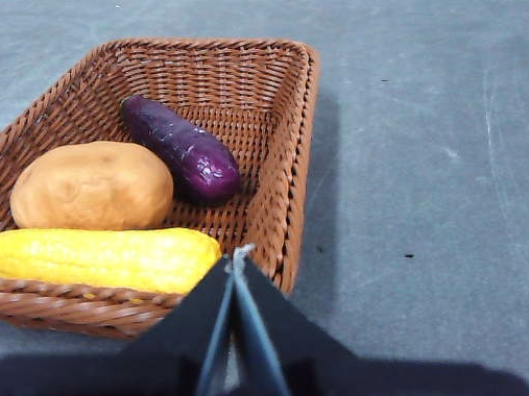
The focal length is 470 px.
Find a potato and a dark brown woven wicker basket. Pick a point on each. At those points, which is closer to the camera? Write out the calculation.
Potato: at (98, 186), depth: about 24.8 cm
Dark brown woven wicker basket: at (248, 90), depth: about 41.1 cm
Compare the depths: 24.8 < 41.1
Answer: potato
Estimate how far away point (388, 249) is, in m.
0.29
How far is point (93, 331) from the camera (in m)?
0.23
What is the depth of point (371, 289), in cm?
26.7
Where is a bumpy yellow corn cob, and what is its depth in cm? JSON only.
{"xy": [167, 260], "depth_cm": 21.7}
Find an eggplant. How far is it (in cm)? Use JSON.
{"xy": [202, 165], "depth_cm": 28.8}
